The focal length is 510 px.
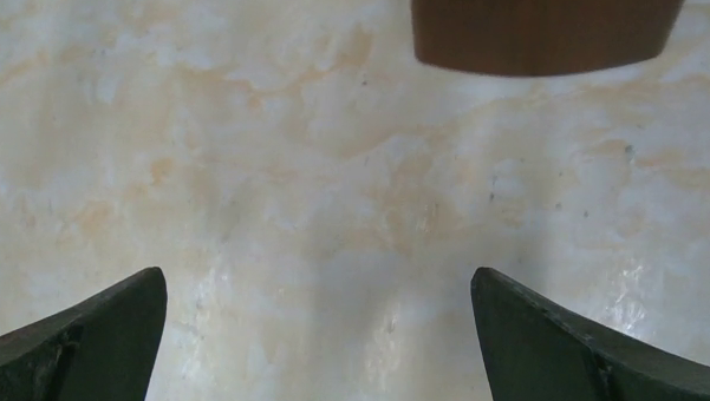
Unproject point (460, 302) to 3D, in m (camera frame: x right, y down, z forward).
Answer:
(0.042, 0.042, 0.209)

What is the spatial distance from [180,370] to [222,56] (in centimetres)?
15.3

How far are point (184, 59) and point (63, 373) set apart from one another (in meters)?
0.194

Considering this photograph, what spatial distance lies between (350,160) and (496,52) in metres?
0.074

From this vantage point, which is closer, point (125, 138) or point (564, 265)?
point (564, 265)

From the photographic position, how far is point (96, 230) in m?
0.258

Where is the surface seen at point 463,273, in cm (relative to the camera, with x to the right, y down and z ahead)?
(4.4, 3.0, 21.0)

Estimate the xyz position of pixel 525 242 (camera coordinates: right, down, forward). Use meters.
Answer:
(0.067, 0.017, 0.204)

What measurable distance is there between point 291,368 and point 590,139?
0.514 feet

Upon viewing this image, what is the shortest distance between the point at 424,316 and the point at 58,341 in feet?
0.496

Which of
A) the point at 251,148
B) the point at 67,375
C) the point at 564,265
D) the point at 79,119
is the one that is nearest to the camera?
the point at 67,375

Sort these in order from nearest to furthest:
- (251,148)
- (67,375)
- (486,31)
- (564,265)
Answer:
(67,375), (486,31), (564,265), (251,148)

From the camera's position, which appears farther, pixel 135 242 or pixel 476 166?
pixel 135 242

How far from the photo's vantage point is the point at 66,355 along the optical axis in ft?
0.290

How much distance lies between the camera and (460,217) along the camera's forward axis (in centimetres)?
21.1

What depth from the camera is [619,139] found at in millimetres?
198

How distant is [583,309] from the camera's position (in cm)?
19.7

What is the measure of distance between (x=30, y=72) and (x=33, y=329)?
0.240 metres

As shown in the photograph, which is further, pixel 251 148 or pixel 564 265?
pixel 251 148

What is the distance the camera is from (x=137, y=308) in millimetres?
122

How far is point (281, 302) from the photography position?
0.229 metres

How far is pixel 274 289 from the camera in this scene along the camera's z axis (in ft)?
0.756

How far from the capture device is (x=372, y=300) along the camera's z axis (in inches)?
8.60
